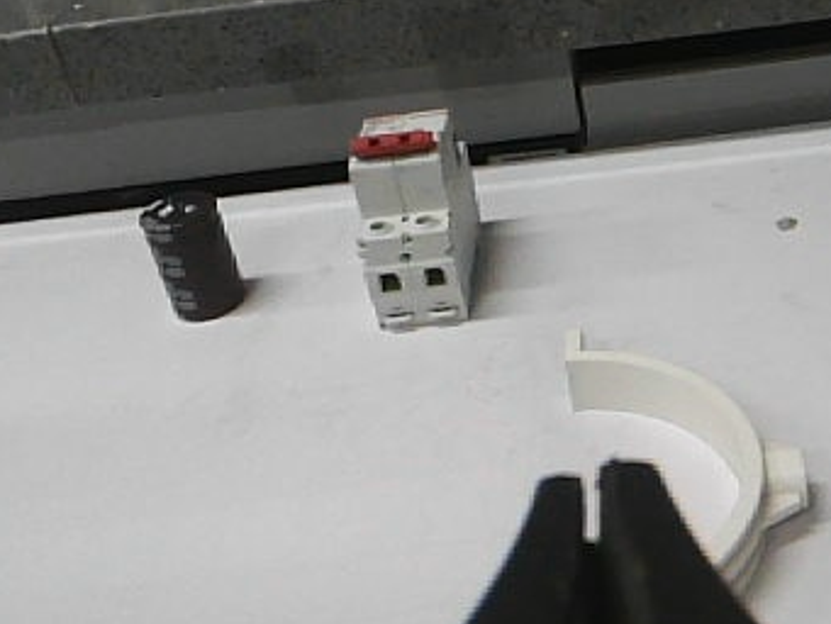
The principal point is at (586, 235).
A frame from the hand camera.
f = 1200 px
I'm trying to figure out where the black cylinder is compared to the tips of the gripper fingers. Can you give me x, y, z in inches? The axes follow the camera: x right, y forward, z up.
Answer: (-6.4, 14.2, 1.3)
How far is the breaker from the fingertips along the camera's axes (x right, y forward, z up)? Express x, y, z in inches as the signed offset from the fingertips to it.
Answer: (-2.7, 13.3, 2.0)
